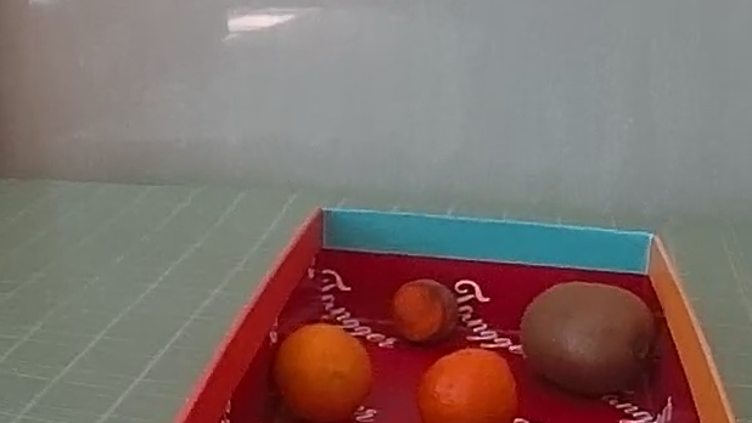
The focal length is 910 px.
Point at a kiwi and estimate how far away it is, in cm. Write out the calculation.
Pixel: (589, 337)
Endpoints: (579, 394), (597, 283)
Size in pixels = sqrt((597 - 579)**2 + (394 - 283)**2) = 112 px
True size ~ 4.8 cm
Depth = focal length * true size / size in pixels = 910 * 4.8 / 112 = 39.0 cm
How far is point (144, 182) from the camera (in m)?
0.719
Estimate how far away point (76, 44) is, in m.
0.689
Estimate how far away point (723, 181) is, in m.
0.613
